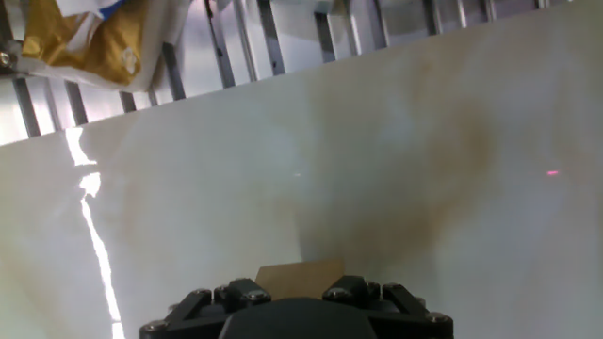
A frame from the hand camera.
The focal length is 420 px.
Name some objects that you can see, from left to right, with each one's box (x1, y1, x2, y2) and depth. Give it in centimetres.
1. metal rack: [0, 0, 571, 145]; 32.6 cm
2. gold plastic bag: [23, 0, 149, 86]; 30.0 cm

